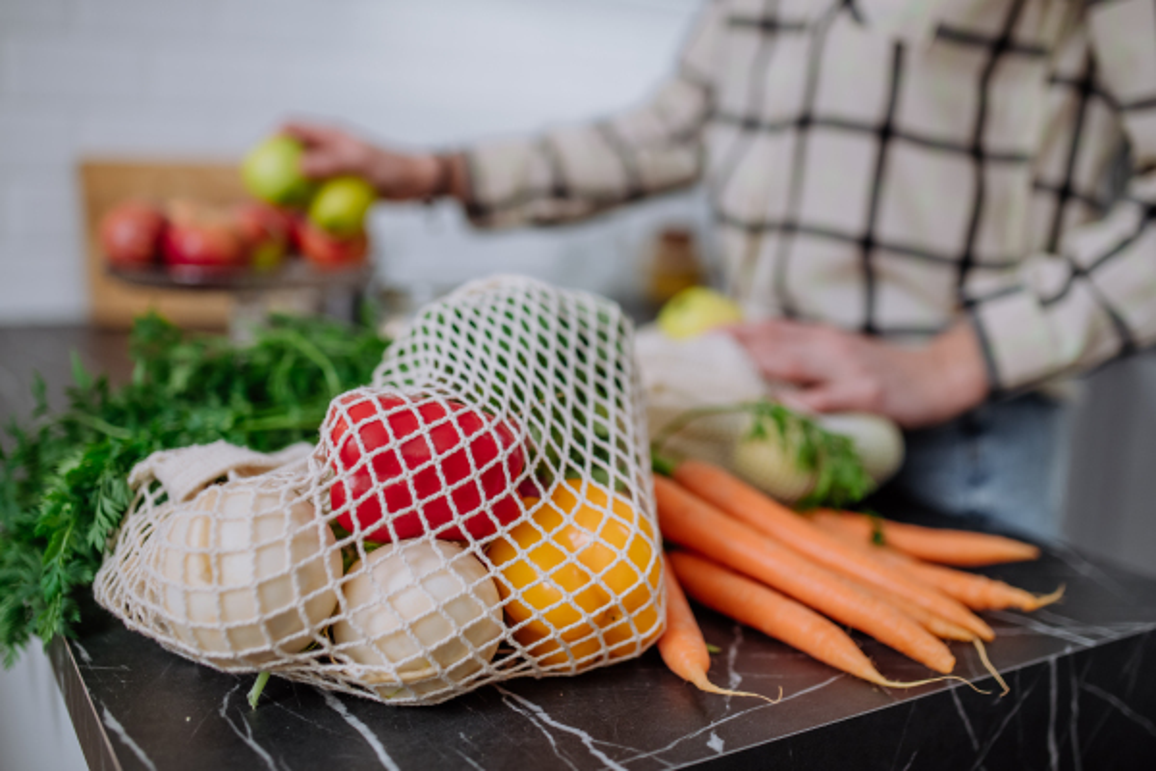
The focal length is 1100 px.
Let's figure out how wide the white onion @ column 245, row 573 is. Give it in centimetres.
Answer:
8.0
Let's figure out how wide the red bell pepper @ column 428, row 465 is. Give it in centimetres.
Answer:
8.2
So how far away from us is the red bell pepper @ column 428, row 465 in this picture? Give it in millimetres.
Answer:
469
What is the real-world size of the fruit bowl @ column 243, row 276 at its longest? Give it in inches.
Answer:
10.2
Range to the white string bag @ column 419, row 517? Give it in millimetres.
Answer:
470
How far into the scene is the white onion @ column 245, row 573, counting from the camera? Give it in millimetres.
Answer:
449
